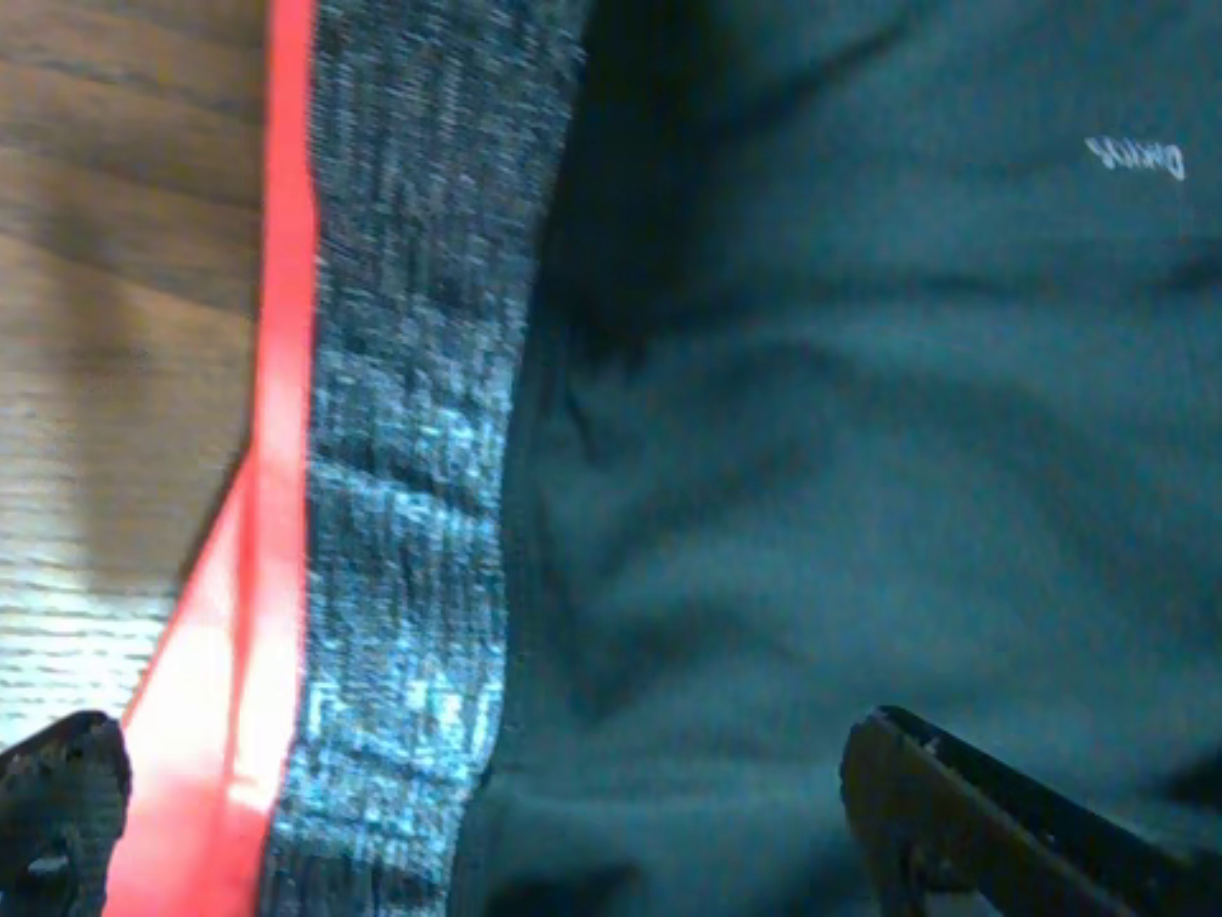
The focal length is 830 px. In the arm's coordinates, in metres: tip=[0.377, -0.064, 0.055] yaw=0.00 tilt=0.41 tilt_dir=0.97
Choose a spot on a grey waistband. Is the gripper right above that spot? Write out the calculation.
Grey waistband: pixel (411, 513)
Spot straight below the gripper: (423, 632)
Gap right in the image ≈ -0.001 m
Gap up in the image ≈ 0.019 m
Image right, in the arm's axes = (cos(yaw), sin(yaw)) = (cos(0.00), sin(0.00)) = (1.000, 0.000)
Image up, in the arm's axes = (-sin(yaw), cos(yaw)) = (0.000, 1.000)
Move = gap right * image right + gap up * image up = -0.001 * (1.000, 0.000) + 0.019 * (0.000, 1.000) = (-0.001, 0.019) m
Goal = tip + move = (0.377, -0.064) + (-0.001, 0.019) = (0.376, -0.045) m
Distance to move = sqrt((-0.001)^2 + 0.019^2) = 0.019 m
Lined up (within 0.02 m)? 0.019 < 0.02, so yes
